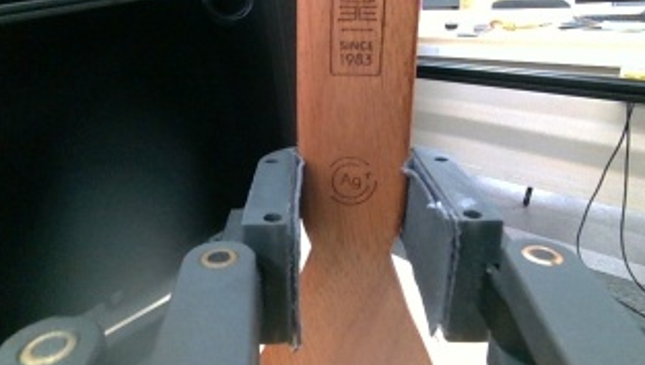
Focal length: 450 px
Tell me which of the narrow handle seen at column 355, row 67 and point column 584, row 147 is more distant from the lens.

point column 584, row 147

